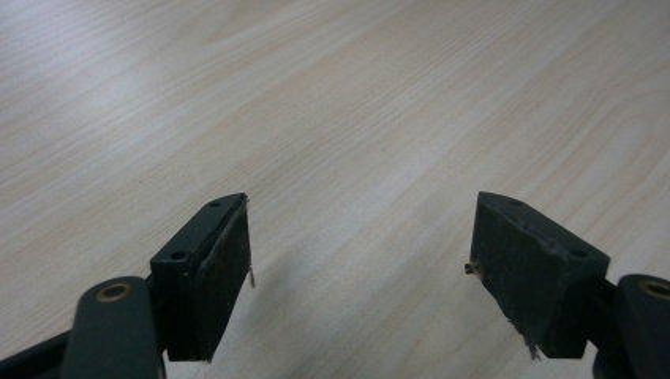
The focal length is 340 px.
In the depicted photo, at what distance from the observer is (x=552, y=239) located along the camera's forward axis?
2.75 inches

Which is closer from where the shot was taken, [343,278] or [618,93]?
[343,278]

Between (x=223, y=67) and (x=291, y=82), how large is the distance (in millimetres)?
37

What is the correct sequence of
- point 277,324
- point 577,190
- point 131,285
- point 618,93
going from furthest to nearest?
point 618,93, point 577,190, point 277,324, point 131,285

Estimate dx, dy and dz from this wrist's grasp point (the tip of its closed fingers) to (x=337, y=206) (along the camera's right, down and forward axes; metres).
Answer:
(-0.009, -0.001, 0.018)

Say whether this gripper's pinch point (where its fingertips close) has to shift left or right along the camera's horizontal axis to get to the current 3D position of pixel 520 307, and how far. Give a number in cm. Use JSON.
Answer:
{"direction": "right", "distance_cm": 3.3}

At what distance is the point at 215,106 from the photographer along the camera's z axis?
159mm

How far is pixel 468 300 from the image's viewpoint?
4.46 inches

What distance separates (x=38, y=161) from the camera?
145mm

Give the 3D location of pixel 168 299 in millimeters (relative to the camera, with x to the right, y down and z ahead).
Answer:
(-32, 21, 65)

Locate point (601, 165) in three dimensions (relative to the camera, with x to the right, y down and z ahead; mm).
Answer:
(109, -10, 139)

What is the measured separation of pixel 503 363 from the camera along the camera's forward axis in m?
0.103

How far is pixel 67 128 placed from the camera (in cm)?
15.4

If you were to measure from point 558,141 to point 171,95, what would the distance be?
0.176 metres

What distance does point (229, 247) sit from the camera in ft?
0.267

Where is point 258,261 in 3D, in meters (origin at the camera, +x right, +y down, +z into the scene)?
(-0.027, 0.025, 0.121)

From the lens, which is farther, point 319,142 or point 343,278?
point 319,142

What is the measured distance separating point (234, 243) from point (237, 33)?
145 mm

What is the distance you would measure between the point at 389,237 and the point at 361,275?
0.018 metres

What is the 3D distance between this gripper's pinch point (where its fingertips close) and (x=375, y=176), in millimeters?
29

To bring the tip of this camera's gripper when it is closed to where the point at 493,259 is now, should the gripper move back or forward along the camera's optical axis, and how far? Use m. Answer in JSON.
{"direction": "back", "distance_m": 0.026}

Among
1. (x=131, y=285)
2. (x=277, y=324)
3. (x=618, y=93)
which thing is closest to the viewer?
(x=131, y=285)

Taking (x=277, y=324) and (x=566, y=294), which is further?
(x=277, y=324)

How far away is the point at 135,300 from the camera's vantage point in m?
0.061

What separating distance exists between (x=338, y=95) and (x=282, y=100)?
27 millimetres

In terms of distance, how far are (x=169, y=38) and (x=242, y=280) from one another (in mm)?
156

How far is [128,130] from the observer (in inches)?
6.00
